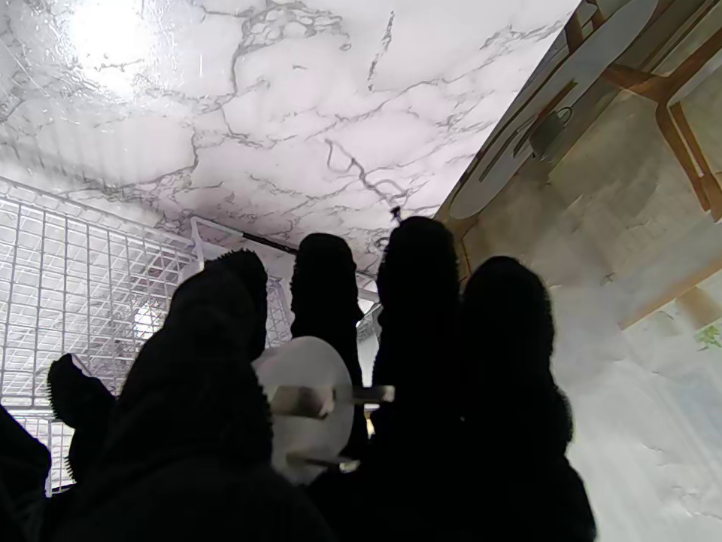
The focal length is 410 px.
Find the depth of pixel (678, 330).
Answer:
about 449 millimetres
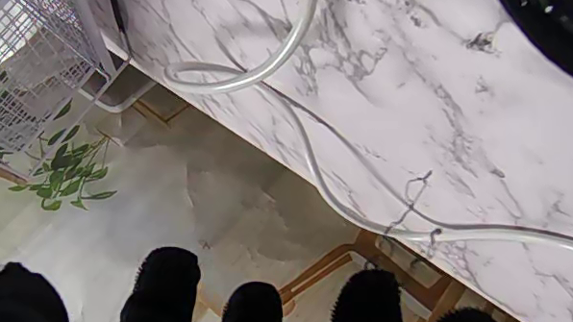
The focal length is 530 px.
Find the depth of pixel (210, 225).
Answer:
about 743 millimetres
